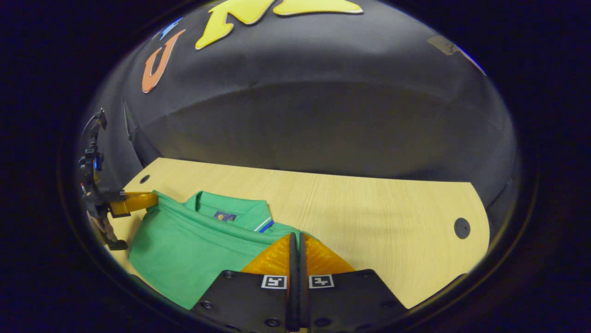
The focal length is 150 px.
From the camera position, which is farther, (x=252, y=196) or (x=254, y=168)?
(x=254, y=168)

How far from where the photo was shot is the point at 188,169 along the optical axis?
0.321m

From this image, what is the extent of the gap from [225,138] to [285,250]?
10.61 inches

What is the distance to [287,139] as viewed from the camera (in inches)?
9.73

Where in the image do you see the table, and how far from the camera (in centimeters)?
[369, 218], 17.1 centimeters

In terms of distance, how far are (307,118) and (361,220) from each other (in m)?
0.182

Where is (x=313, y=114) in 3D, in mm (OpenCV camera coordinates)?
(26, -95, 204)

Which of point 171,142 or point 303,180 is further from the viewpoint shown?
point 171,142

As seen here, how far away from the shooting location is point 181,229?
16.9 cm

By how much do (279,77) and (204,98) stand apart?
168mm

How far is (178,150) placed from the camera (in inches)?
13.80

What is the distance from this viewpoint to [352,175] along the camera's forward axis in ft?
0.869

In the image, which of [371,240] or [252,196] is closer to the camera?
[371,240]

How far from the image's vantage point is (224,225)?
177mm

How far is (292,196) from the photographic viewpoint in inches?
8.93

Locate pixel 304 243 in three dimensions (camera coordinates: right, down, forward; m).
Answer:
(0.007, 0.071, 0.114)

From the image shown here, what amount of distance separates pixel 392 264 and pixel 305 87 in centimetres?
28.0

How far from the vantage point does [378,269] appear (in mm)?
107

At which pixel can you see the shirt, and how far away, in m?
(184,247), 0.143 m
